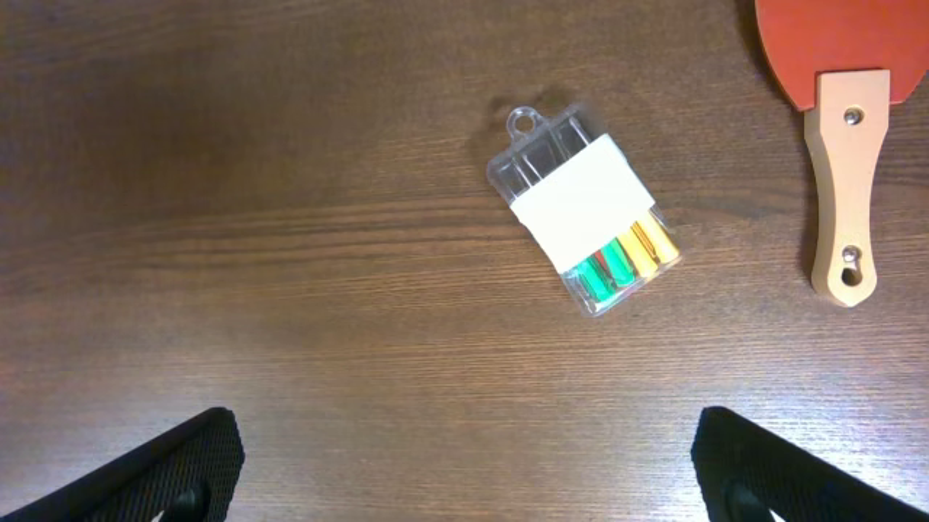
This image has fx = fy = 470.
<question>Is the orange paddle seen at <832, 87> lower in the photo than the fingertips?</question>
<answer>No.</answer>
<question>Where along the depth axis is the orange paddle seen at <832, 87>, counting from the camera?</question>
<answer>26.0 centimetres.</answer>
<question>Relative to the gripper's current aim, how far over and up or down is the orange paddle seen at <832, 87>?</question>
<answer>20.7 centimetres to the right, then 5.0 centimetres up.</answer>
